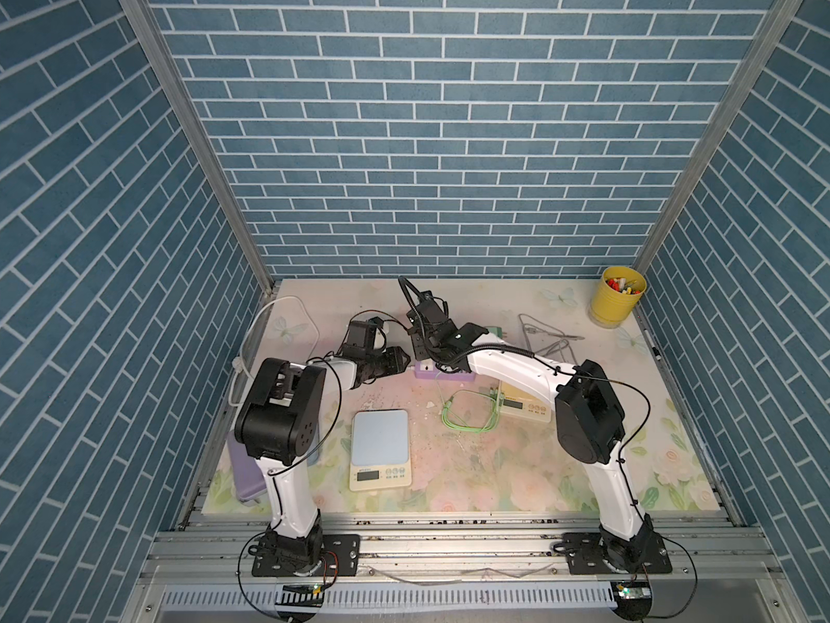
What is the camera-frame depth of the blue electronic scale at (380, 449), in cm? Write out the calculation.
Edge pixels: (351, 449), (409, 449)
True size ~ 13.2 cm
Size in the image = 409 - 351 = 58 px
Focal length ~ 380 px
Depth = focal length * true size / size in the image = 380 * 13.2 / 58 = 86.5 cm
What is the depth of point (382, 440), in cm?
87.6
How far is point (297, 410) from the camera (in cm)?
52.3
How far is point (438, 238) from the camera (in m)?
1.14
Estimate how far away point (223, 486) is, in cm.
83.9
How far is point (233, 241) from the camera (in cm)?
108.8
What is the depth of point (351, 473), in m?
0.84
